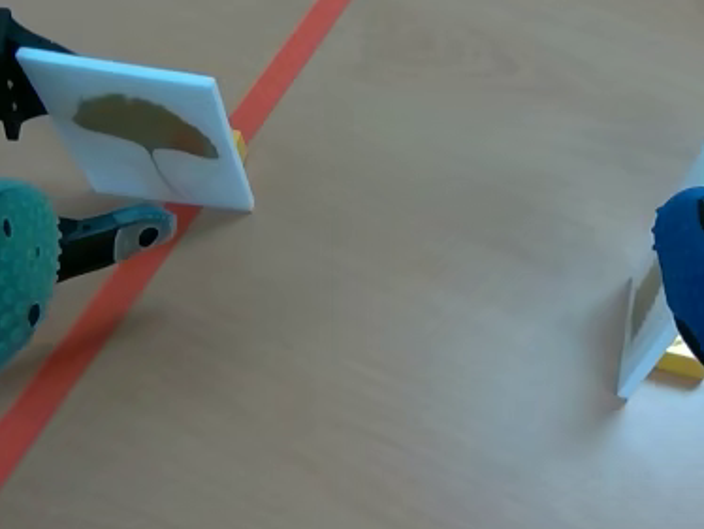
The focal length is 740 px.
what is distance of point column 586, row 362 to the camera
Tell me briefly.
Close to 0.346 metres.
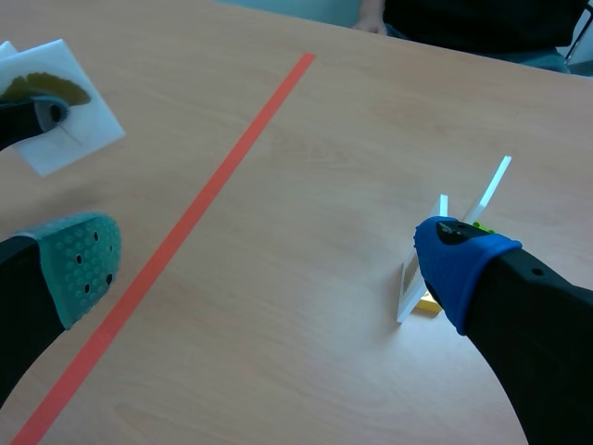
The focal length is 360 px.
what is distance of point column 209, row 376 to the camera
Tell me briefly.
Close to 0.313 metres.
